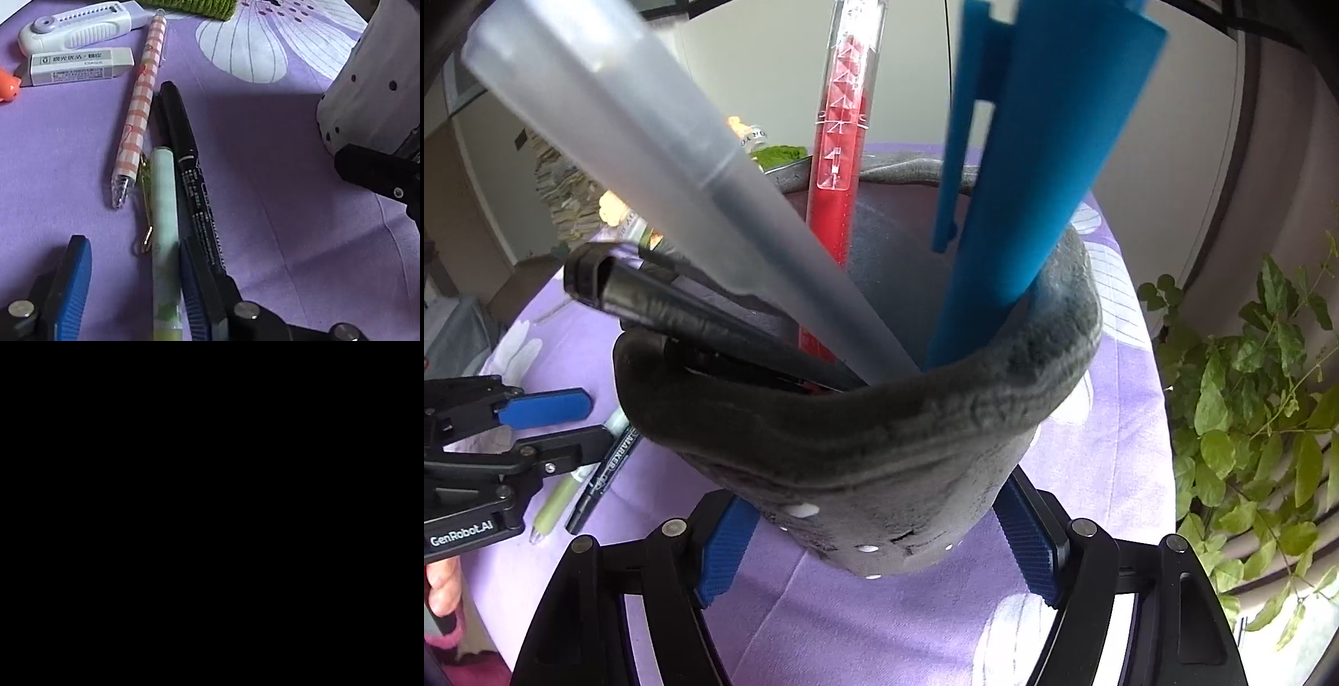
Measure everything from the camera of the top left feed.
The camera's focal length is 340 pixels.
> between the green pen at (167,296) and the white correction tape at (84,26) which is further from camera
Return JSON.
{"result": "white correction tape"}
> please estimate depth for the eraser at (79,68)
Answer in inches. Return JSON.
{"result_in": 6.1}
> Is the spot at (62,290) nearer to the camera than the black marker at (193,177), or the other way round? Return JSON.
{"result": "spot at (62,290)"}
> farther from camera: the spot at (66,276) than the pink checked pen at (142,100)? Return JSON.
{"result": false}
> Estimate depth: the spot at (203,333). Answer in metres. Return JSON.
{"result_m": 0.079}
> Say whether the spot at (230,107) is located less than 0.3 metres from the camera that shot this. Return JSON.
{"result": true}
